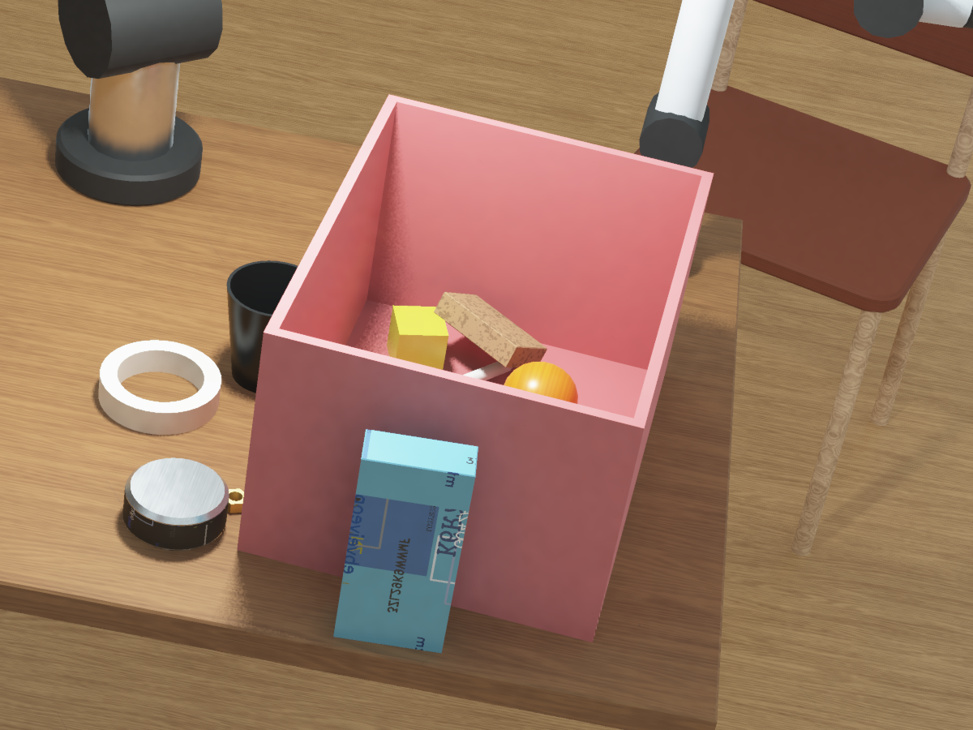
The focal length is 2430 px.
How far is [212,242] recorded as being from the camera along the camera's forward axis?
234.2 centimetres

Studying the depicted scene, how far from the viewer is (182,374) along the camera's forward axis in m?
2.160

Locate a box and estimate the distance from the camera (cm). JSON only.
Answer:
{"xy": [405, 540], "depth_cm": 185.6}

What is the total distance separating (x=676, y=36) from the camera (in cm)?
227.5

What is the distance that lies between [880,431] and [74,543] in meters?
2.063

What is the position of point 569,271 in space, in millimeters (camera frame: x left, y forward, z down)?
(-77, 2234, -86)

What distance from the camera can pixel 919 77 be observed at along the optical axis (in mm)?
4787

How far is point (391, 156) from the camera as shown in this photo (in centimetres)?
220.6

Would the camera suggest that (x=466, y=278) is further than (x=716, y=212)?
No

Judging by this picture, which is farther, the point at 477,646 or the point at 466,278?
the point at 466,278

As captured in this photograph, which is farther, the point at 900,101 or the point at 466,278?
the point at 900,101

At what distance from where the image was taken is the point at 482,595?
195.7cm

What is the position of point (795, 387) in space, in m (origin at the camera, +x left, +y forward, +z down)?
(-0.492, 3.855, 0.035)

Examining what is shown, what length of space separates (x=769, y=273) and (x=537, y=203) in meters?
1.146

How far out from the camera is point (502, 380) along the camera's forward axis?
2.228 metres

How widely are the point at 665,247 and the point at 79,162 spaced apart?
0.588 metres

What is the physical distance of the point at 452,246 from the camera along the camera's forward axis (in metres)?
2.247

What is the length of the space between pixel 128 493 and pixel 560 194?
49.4cm
